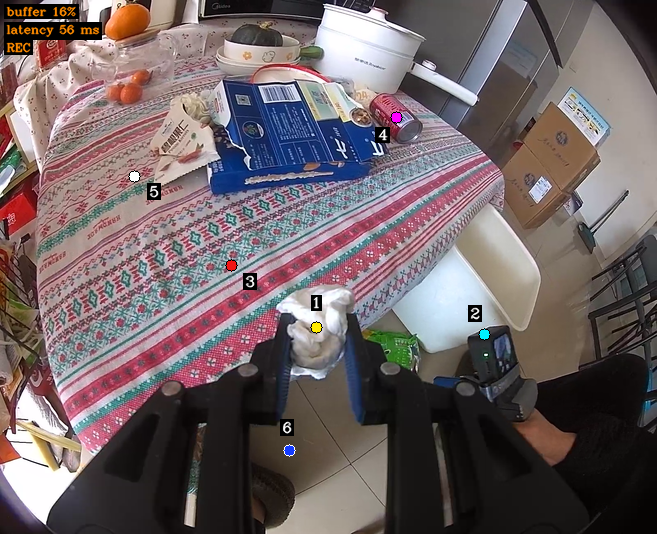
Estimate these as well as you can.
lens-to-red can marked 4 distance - 325mm
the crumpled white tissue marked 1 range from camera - 112mm
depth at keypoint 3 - 190mm
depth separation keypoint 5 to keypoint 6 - 157mm
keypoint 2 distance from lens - 220mm
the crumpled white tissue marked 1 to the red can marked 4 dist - 344mm
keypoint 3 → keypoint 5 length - 162mm
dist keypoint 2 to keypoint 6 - 385mm
